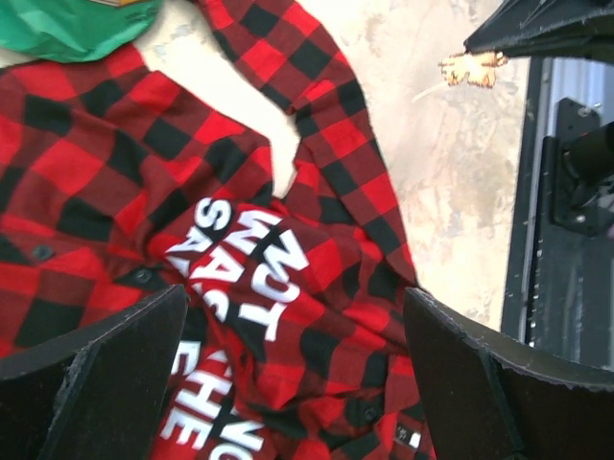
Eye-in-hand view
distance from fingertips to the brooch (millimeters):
233
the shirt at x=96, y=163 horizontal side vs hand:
left
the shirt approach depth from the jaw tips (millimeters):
185
